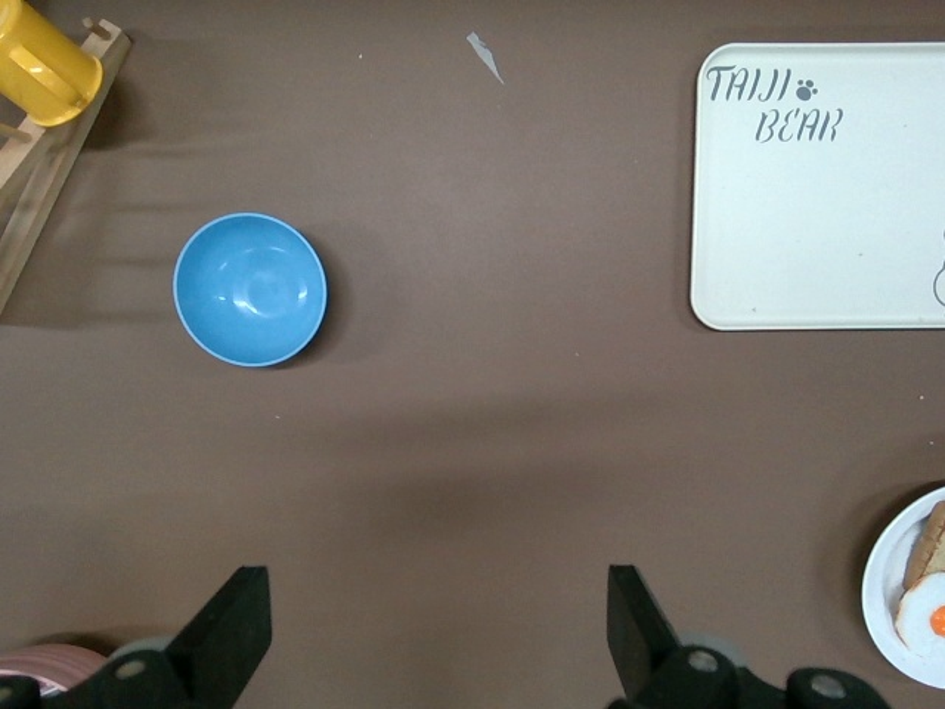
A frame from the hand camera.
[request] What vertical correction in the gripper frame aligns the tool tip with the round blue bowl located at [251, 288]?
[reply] 97 mm up
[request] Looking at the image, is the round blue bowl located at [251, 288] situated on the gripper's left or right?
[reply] left
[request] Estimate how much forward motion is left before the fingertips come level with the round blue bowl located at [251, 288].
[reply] roughly 382 mm
